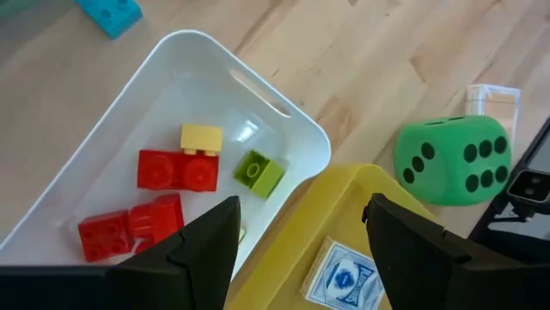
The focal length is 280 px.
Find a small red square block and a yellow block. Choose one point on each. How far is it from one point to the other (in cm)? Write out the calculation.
Small red square block: pixel (106, 237), depth ~ 21.7 cm
Yellow block: pixel (201, 136), depth ~ 22.0 cm
Offset in the image plane ~ 10.9 cm
Depth offset = 22.0 - 21.7 = 0.3 cm
Straight-line distance = sqrt(offset in the image plane**2 + depth offset**2) = sqrt(10.9**2 + 0.3**2) = 10.9 cm
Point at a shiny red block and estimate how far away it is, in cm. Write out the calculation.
Pixel: (170, 170)
Opposite edges: (137, 168), (217, 172)
Size in pixels = sqrt((217 - 137)**2 + (172 - 168)**2) = 80 px
Physical size ~ 6.0 cm
Depth = focal length * physical size / size in pixels = 280 * 6.0 / 80 = 21.0 cm
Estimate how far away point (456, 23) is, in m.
0.33
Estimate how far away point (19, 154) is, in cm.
21.5
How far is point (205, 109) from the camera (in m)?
0.25
